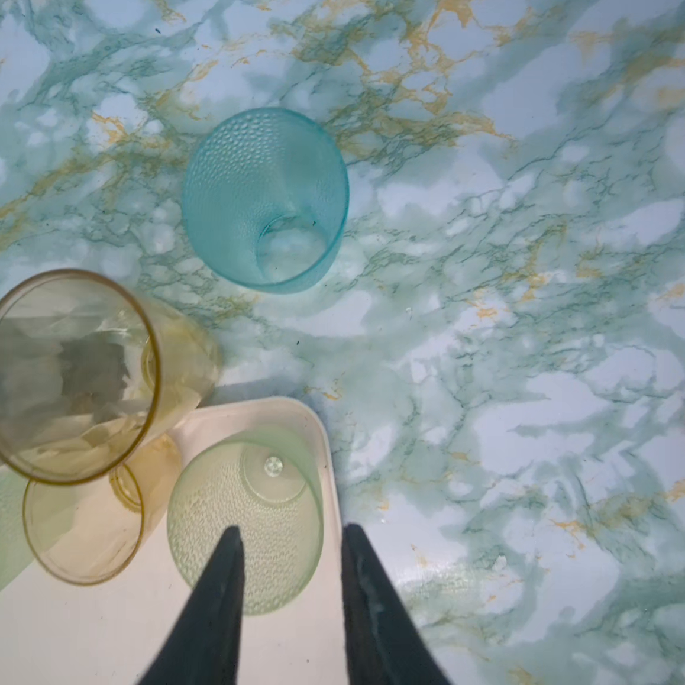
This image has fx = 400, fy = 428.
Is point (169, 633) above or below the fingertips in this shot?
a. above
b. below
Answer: b. below
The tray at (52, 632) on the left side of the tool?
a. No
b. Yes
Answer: b. Yes
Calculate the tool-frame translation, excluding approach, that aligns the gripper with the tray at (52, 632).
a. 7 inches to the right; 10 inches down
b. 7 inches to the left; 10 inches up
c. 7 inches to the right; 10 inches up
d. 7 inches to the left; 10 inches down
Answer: d. 7 inches to the left; 10 inches down
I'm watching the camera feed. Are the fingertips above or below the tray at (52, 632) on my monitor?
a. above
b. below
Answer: a. above
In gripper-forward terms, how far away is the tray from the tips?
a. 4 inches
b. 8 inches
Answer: a. 4 inches
